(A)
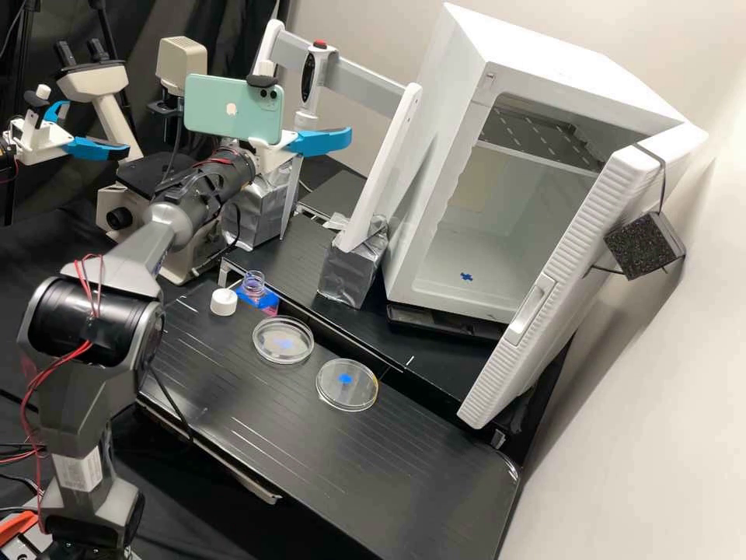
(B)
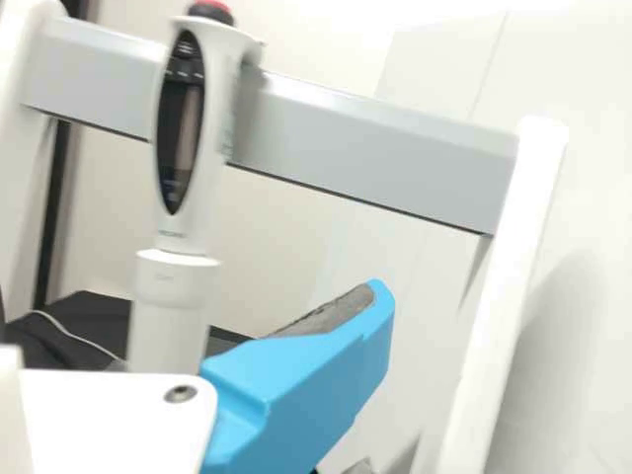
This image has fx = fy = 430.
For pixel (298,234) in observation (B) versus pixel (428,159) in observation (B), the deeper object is pixel (298,234) in observation (B).
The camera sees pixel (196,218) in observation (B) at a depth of 213 mm.
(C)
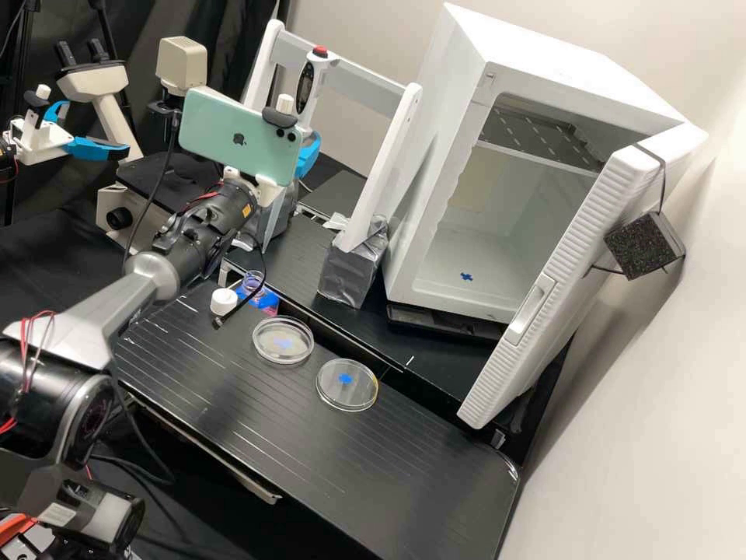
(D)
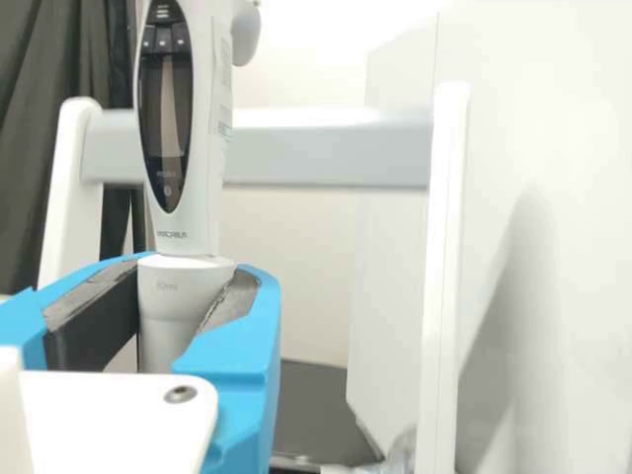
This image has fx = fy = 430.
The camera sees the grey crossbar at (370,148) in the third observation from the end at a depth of 210 mm.
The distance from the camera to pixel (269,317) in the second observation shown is 1091 mm.
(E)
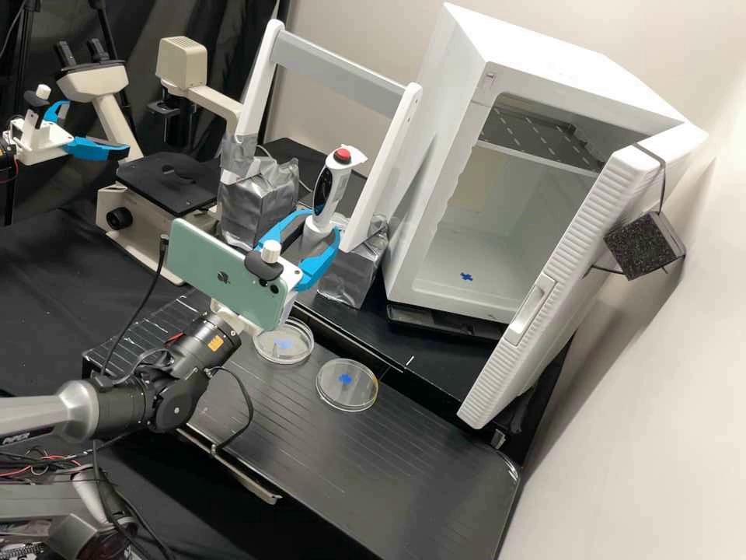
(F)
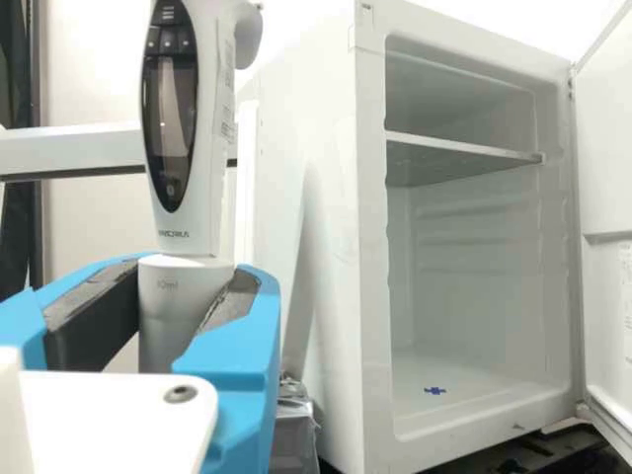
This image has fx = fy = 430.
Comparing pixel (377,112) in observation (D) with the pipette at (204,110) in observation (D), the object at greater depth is pixel (377,112) in observation (D).
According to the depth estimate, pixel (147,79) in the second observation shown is 222 mm from the camera.
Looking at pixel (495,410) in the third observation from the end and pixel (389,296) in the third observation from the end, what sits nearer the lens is pixel (495,410) in the third observation from the end.
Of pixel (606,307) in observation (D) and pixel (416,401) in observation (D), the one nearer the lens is pixel (606,307) in observation (D).
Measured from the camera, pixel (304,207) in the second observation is 1020 mm away.
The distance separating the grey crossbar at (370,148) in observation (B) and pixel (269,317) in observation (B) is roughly 928 mm.
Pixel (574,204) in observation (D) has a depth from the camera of 254 mm.
